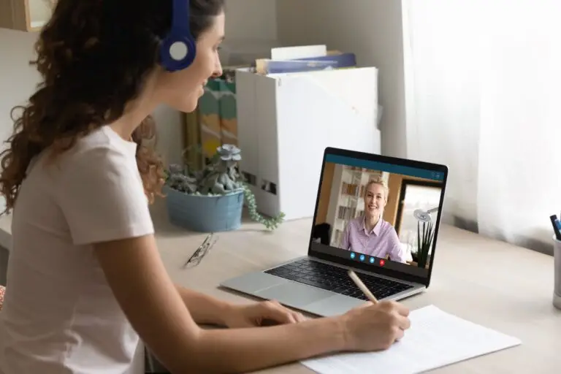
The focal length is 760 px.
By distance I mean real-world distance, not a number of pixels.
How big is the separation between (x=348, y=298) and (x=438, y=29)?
69 centimetres

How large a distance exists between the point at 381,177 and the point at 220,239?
1.42ft

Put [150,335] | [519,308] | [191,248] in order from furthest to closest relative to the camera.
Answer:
[191,248], [519,308], [150,335]

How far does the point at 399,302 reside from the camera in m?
1.32

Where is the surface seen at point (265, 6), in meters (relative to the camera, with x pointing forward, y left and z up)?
(2.29, 0.04, 0.54)

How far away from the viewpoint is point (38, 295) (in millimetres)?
1060

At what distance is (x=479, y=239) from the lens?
165cm

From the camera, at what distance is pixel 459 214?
1755mm

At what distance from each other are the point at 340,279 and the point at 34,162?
601mm

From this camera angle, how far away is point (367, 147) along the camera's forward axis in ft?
6.26

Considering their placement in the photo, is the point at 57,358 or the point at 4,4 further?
the point at 4,4

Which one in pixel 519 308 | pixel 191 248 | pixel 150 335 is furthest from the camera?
pixel 191 248

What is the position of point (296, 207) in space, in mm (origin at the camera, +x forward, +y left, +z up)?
(1855, -40, -49)

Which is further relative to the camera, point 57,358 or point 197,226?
point 197,226

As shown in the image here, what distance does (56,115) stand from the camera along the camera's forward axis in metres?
1.04

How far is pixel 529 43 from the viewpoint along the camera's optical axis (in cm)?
146

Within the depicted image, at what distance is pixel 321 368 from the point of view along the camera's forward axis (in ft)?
3.51

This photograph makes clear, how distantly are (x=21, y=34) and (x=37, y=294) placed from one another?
1.09m

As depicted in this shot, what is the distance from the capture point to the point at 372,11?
197 cm

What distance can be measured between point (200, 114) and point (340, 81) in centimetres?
43

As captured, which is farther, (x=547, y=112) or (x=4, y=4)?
(x=4, y=4)

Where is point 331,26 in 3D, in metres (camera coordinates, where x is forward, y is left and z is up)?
(2.14, -0.14, 0.45)

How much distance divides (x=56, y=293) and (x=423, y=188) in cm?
69
